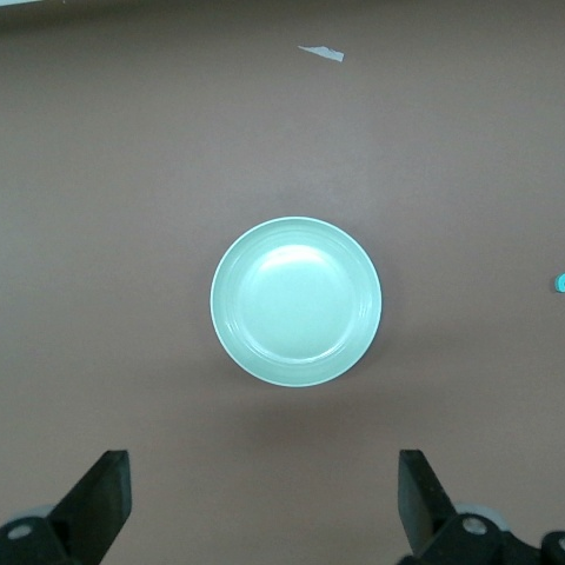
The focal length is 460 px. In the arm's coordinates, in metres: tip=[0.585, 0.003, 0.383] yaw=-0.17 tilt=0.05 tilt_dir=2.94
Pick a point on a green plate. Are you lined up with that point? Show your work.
Green plate: pixel (297, 294)
Spot straight below the gripper: (301, 312)
Error right in the image ≈ -0.006 m
Error up in the image ≈ 0.021 m
Image right, in the arm's axes = (cos(yaw), sin(yaw)) = (cos(-0.17), sin(-0.17)) = (0.986, -0.169)
Image up, in the arm's axes = (-sin(yaw), cos(yaw)) = (0.169, 0.986)
Move = error right × image right + error up × image up = -0.006 × (0.986, -0.169) + 0.021 × (0.169, 0.986) = (-0.002, 0.022) m
New position = tip + move = (0.585, 0.003) + (-0.002, 0.022) = (0.583, 0.025) m
Distance to move = √((-0.002)² + 0.022²) = 0.022 m
Lined up (within 0.02 m)? 0.022 ≥ 0.02, so no
